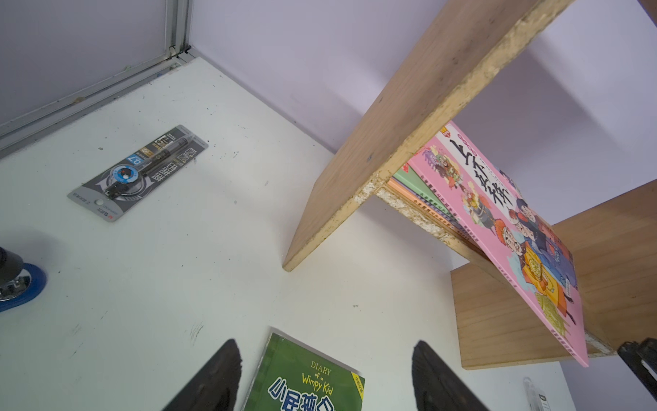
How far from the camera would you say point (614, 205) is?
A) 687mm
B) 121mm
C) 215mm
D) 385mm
D
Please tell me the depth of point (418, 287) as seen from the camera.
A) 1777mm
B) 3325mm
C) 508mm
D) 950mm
C
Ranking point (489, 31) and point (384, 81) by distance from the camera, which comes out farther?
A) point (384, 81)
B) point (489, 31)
A
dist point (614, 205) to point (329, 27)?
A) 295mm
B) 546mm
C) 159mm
B
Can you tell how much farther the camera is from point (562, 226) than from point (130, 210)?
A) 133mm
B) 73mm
A
